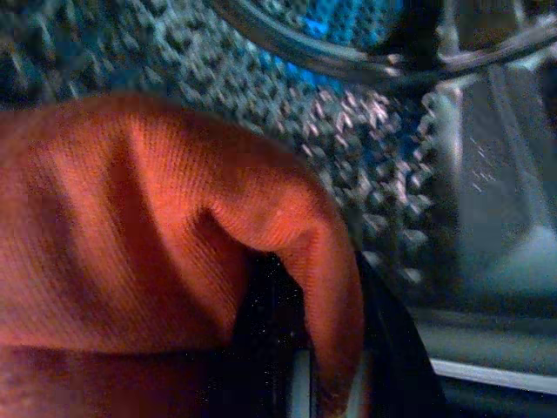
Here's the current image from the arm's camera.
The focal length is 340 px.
**If I drew a straight line from the spot at (68, 199) to the red cloth at (147, 253), how long would it be? Round it.**
The distance is about 2 centimetres.

**What depth does the camera see the spot at (68, 199) at? Round it.**
Around 7 centimetres.

**how far away is the red cloth at (147, 253) from the camera in this shot
Round it.**
It's about 7 centimetres away.

**How far is the spot at (310, 218) from where the picture was taken? Round it.**
Maybe 7 centimetres.

